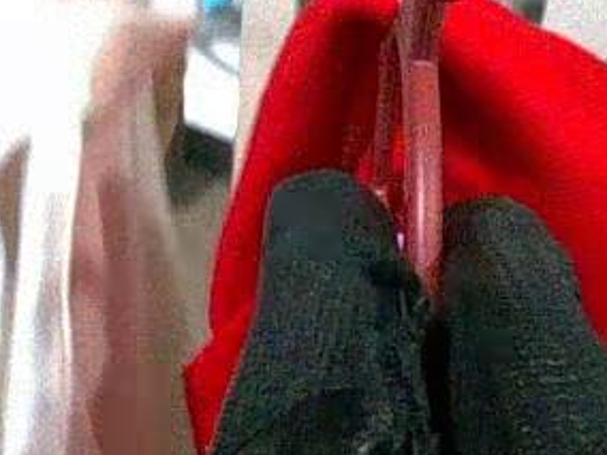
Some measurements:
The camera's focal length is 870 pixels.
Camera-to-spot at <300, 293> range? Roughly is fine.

7 cm

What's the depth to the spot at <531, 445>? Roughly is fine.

6 cm

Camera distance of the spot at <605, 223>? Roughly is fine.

12 cm

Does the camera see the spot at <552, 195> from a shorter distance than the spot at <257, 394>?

No

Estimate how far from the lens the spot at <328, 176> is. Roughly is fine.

9 cm

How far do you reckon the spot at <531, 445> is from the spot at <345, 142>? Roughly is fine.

9 cm

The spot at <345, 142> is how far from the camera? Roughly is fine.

14 cm

